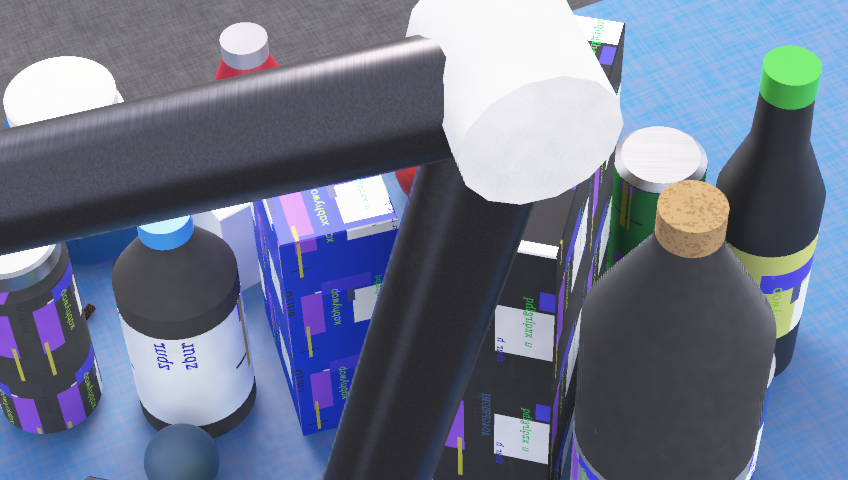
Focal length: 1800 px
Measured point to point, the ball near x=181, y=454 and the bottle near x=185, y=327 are 8cm apart.
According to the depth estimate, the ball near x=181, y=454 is 101cm from the camera.
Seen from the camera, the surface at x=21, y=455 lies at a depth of 106cm.
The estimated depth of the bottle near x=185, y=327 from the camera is 98cm.
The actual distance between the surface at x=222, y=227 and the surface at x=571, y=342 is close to 24cm.
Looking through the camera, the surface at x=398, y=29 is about 227cm away.
